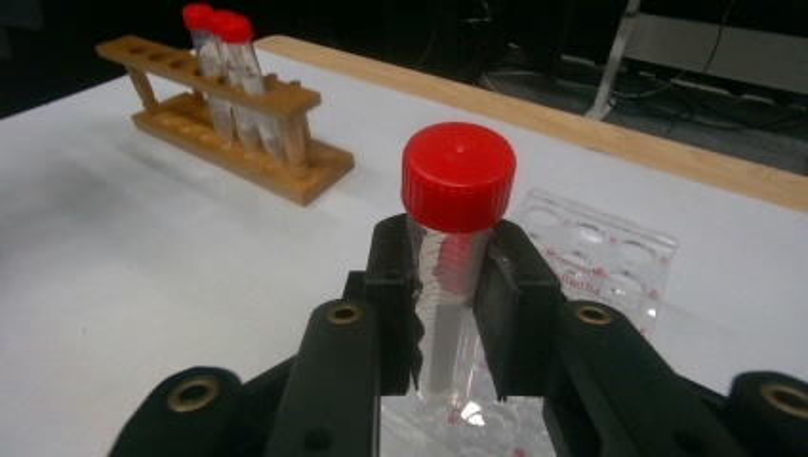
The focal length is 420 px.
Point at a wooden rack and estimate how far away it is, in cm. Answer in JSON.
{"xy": [176, 119], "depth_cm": 41.9}
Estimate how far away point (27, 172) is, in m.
0.378
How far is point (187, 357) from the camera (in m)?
0.242
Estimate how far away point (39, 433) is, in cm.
21.2
